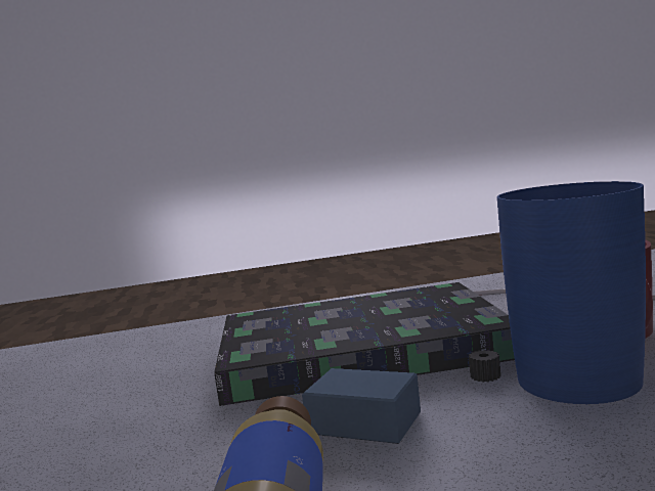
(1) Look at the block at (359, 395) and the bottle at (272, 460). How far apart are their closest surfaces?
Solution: ~24 mm
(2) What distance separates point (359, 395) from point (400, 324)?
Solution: ~131 mm
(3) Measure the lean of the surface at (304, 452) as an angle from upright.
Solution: ~41°
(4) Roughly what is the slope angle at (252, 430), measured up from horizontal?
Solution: ~17°
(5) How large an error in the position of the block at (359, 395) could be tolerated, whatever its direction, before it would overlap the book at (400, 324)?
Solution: ~29 mm
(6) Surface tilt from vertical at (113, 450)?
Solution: ~90°
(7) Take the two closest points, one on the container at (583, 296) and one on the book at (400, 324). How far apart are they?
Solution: ~11 mm
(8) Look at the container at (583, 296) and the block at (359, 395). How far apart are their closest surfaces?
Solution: ~66 mm
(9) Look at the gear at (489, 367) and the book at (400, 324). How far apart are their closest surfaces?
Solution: ~10 mm
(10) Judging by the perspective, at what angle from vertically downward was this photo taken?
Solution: ~81°
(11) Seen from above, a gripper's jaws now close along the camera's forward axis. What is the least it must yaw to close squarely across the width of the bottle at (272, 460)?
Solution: ~89°
